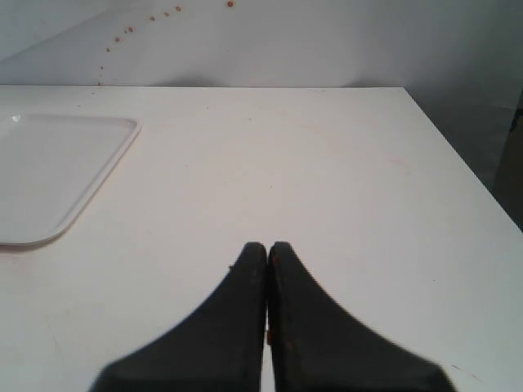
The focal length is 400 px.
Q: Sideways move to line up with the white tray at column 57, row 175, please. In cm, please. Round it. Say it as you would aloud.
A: left: twenty-four centimetres
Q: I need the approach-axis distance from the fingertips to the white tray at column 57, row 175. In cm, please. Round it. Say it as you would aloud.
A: thirty-five centimetres
